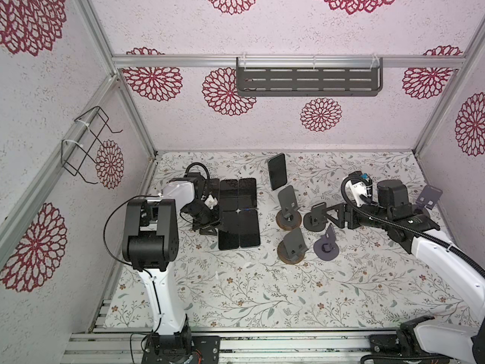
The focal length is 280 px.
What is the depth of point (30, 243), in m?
0.651
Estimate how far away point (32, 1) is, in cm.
65.4
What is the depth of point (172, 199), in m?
0.576
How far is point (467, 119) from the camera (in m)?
0.980
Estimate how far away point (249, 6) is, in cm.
83.4
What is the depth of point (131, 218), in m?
0.559
